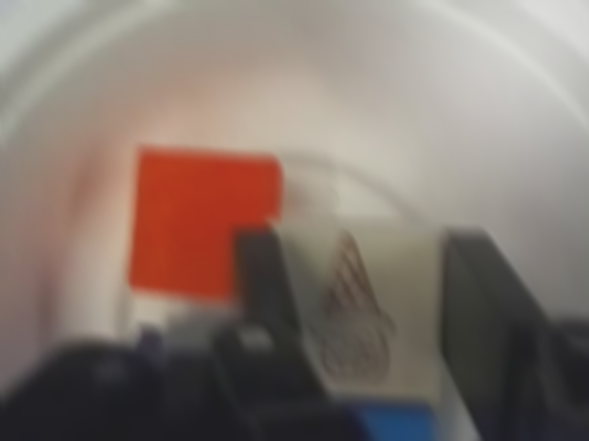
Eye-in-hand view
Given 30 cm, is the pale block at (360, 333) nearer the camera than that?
Yes.
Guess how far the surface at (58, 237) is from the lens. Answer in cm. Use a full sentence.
The camera is separated from the surface at (58, 237) by 21.2 cm.
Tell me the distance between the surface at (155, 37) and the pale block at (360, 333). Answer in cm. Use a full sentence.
The Euclidean distance from the surface at (155, 37) to the pale block at (360, 333) measures 7.8 cm.
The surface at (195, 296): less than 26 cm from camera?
Yes.
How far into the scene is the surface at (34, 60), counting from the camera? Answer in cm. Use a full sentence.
From where the picture was taken, the surface at (34, 60) is about 18.7 cm away.
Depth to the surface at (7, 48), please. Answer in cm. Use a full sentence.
The distance from the camera to the surface at (7, 48) is 18.3 cm.
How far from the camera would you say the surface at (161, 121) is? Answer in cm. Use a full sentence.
Along the camera's viewing axis, the surface at (161, 121) is 22.2 cm out.
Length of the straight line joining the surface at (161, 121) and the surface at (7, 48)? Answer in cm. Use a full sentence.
The surface at (161, 121) and the surface at (7, 48) sit about 4.7 cm from each other.
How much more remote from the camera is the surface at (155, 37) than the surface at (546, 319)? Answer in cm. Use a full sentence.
From the camera, the surface at (155, 37) is more distant than the surface at (546, 319) by 6.3 cm.
